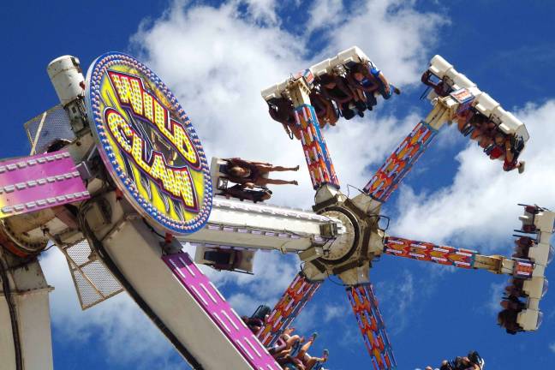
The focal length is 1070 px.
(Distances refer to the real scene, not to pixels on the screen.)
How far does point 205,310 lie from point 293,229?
19.4 ft

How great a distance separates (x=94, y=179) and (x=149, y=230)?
4.42 ft

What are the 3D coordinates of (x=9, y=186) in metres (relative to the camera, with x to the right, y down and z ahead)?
(-3.89, 0.02, 15.48)

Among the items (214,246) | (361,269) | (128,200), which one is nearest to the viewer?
(128,200)

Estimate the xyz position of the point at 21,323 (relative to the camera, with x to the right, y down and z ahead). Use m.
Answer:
(-4.07, 2.20, 16.98)

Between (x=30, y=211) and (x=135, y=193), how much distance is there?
192 centimetres

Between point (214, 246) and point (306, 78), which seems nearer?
point (214, 246)

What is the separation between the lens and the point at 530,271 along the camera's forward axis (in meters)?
26.7

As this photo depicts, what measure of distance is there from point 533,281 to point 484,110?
4605mm

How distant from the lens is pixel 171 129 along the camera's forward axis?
19.4 meters

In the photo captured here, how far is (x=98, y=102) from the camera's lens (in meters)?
16.7

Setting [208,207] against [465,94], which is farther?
[465,94]

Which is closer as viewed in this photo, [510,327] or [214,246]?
[214,246]

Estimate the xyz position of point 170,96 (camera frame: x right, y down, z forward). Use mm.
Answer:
(-1981, -1647, 19812)

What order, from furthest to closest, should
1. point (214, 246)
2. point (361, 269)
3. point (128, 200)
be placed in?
point (361, 269) → point (214, 246) → point (128, 200)

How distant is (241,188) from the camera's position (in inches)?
958

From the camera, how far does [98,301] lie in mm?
18891

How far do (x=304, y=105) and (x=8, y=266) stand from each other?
12525 millimetres

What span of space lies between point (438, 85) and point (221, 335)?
13324 mm

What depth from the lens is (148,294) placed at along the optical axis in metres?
17.8

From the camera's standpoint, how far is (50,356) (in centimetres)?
1725

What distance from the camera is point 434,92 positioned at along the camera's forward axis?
94.8ft

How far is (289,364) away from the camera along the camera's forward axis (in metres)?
23.6
